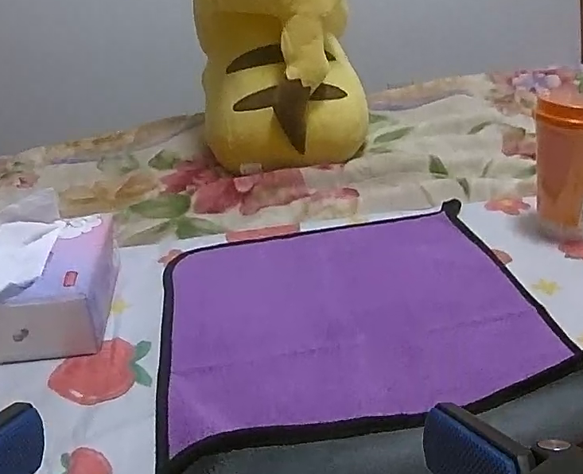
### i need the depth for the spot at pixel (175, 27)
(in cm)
166.1 cm

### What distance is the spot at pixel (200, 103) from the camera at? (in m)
1.770 m

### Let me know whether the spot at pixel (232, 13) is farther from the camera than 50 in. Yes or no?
No

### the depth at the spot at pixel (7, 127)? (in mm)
1684 mm

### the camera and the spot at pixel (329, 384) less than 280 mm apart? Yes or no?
No

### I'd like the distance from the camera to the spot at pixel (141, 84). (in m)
1.713 m

